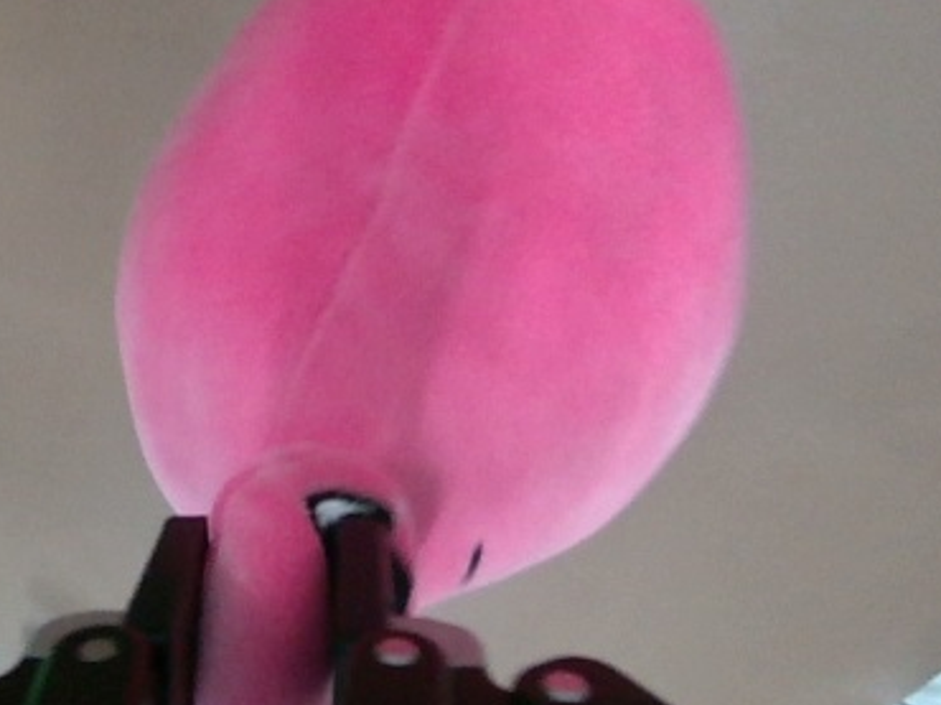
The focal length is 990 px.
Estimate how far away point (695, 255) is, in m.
0.183
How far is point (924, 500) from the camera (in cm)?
58.3
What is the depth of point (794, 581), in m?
0.661
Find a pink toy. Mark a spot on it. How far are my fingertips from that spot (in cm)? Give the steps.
Where the fingertips would meet: pixel (271, 620), depth ≈ 16.4 cm
Pink toy: pixel (436, 248), depth ≈ 16.9 cm
Forward = object depth - fingertip depth = 16.9 - 16.4 = 0.5 cm
Right of the fingertips ≈ 2.8 cm
Down from the fingertips ≈ -6.2 cm
Distance = sqrt(forward^2 + right^2 + down^2) = sqrt(0.5^2 + 2.8^2 + (-6.2)^2) = 6.8 cm
